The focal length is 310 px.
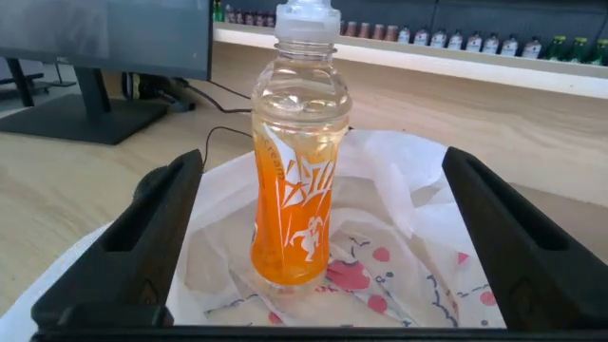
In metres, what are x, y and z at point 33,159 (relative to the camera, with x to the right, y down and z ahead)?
(-0.387, -0.018, 0.439)

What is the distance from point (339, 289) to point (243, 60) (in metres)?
0.47

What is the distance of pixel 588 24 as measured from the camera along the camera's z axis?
163.5cm

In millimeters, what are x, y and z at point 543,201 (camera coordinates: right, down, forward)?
(334, 42, 428)

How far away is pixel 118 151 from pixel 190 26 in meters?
0.22

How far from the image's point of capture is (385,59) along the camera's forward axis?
434mm

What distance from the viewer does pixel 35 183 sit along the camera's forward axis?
386mm

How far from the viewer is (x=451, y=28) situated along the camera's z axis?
6.240ft

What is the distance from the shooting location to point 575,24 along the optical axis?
1.66 metres

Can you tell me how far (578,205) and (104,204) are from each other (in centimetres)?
60.8

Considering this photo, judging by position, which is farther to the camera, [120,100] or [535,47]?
[535,47]

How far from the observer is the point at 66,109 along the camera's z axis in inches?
22.79

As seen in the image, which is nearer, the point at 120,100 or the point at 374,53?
the point at 374,53

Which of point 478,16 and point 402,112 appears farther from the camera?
point 478,16

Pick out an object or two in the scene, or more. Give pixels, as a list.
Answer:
- bag (399, 190)

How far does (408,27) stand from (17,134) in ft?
6.80

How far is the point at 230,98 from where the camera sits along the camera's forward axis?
64.6cm

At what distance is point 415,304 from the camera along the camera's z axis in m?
0.26
